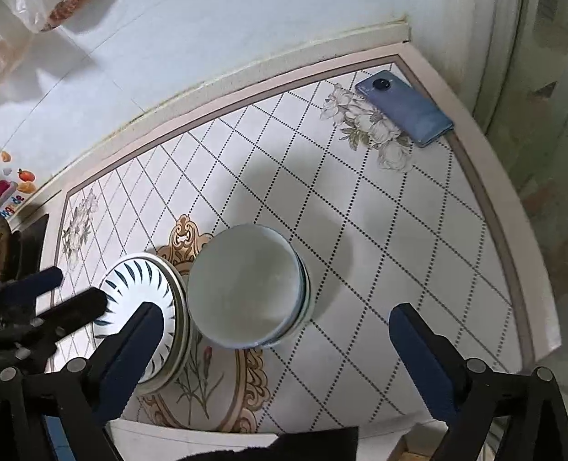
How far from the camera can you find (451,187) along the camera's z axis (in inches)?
12.10

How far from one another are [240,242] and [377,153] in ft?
0.71

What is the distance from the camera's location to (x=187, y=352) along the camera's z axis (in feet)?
1.09

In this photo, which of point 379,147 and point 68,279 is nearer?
point 379,147

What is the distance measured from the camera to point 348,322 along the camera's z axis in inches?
11.54

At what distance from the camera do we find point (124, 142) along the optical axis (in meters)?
0.54

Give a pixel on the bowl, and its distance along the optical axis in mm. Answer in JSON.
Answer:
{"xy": [247, 285], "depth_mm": 289}

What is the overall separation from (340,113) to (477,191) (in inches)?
8.99

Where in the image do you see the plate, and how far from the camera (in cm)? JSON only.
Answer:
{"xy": [139, 294], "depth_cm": 36.9}

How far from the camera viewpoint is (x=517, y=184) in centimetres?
40.3

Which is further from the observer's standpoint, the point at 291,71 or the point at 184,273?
the point at 291,71

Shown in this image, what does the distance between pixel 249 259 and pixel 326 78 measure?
0.34 metres

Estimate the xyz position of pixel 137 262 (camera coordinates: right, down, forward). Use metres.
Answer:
(-0.207, 0.046, 0.363)

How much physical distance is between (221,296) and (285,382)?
0.12m

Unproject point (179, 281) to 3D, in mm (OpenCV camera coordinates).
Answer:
(-130, 63, 331)

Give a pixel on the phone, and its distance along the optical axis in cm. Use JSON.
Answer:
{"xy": [405, 107], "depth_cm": 35.8}

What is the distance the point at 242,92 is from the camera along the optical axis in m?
0.48

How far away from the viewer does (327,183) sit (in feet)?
1.19

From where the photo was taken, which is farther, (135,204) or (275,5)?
(135,204)

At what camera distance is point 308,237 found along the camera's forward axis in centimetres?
34.3
